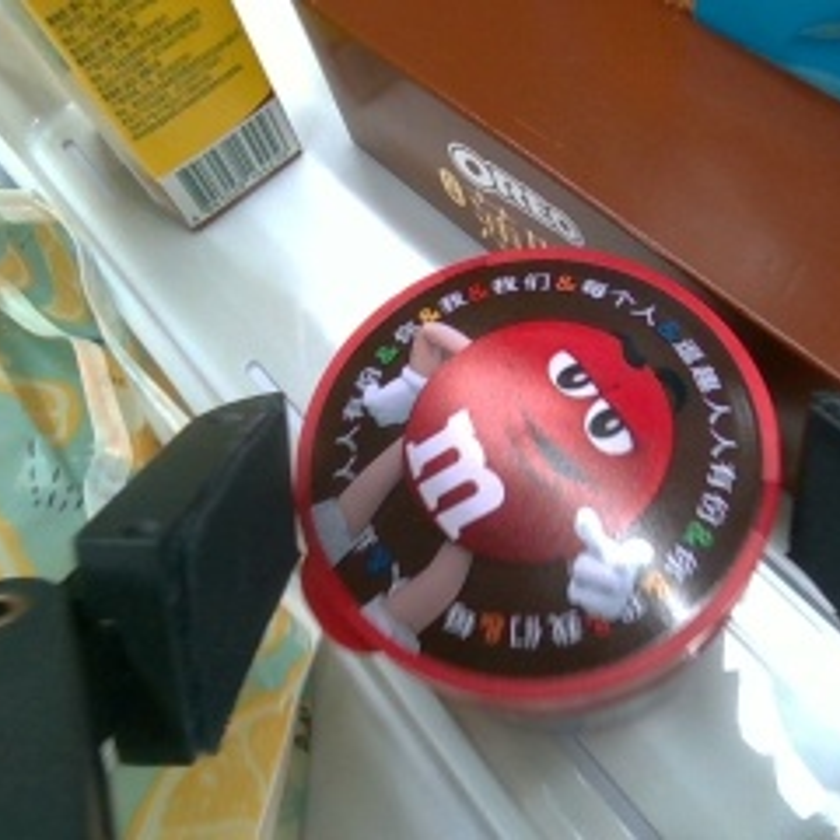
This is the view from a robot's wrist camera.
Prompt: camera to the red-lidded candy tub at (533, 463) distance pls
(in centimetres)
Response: The depth is 8.9 centimetres.

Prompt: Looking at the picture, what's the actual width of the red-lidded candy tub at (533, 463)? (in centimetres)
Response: 5.9 centimetres, roughly.

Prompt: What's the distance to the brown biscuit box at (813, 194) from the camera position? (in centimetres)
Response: 13.4 centimetres from the camera.

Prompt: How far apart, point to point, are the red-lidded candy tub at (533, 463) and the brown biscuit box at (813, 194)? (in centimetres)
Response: 8.1 centimetres or so.

